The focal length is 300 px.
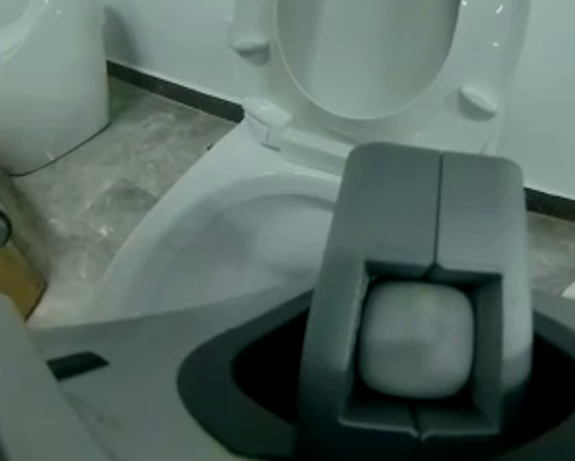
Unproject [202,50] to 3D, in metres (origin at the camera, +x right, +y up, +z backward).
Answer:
(-0.332, 0.575, -0.949)

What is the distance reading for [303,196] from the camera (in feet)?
1.432

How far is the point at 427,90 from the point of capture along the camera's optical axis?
25.7 cm

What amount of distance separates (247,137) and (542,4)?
61.4cm

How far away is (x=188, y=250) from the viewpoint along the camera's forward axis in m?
0.409

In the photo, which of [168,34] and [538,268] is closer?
[538,268]

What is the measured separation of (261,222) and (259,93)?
0.636 feet

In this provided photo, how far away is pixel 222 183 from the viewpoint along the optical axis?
0.411m

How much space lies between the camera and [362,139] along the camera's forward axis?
0.348 metres

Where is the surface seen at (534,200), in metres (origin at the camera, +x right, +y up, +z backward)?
(0.693, 0.039, -0.671)

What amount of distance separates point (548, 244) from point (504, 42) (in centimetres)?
72.2

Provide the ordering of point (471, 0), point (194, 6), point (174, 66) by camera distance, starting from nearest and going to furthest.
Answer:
1. point (471, 0)
2. point (194, 6)
3. point (174, 66)

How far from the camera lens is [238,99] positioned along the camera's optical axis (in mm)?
1028

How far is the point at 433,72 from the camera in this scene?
270 mm

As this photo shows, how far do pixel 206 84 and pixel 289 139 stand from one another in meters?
0.845

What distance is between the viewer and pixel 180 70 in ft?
3.581

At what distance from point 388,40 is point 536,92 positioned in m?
0.464

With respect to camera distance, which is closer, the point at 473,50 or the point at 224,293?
the point at 473,50

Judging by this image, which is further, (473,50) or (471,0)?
(473,50)

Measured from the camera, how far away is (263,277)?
526 mm

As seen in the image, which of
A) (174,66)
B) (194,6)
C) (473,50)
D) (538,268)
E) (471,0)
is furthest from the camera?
(174,66)

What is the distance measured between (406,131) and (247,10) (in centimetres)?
25.3

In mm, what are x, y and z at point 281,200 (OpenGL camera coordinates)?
(-9, 42, -457)
